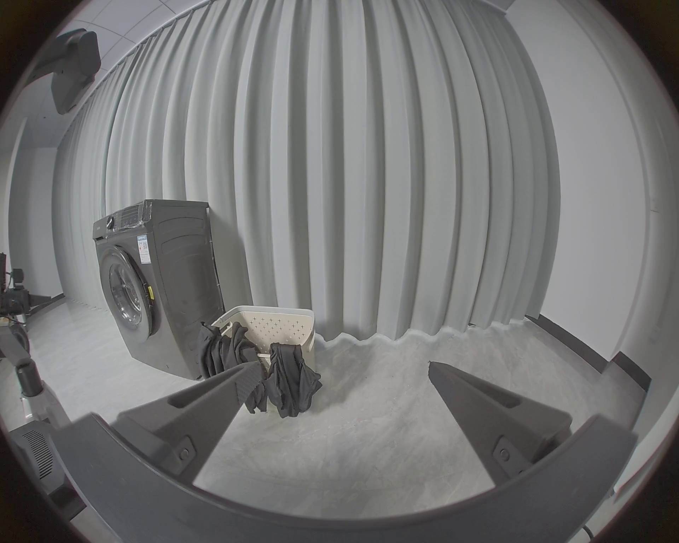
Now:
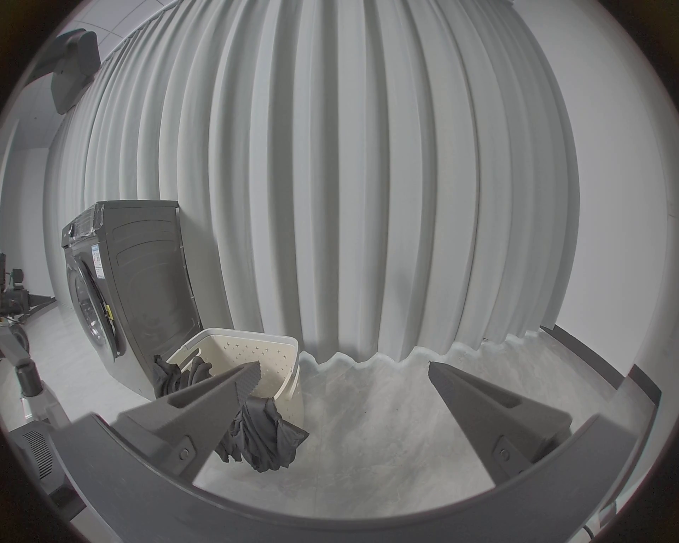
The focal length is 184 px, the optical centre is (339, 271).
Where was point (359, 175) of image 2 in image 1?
[360, 185]
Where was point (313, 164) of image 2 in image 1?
[324, 176]
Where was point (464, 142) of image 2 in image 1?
[446, 156]
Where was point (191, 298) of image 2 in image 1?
[217, 285]
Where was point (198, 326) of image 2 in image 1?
[221, 310]
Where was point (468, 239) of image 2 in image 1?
[449, 235]
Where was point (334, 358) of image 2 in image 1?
[339, 338]
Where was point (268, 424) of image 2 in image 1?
[294, 366]
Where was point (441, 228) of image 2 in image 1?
[428, 227]
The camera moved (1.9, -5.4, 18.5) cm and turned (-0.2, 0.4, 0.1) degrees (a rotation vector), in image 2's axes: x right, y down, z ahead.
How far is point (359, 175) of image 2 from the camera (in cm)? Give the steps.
In image 1: (360, 185)
Lens distortion: too large to triangulate
Depth by eye ≈ 64.4 cm
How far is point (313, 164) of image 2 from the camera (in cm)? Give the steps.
In image 1: (324, 176)
Lens distortion: too large to triangulate
Depth by eye ≈ 61.3 cm
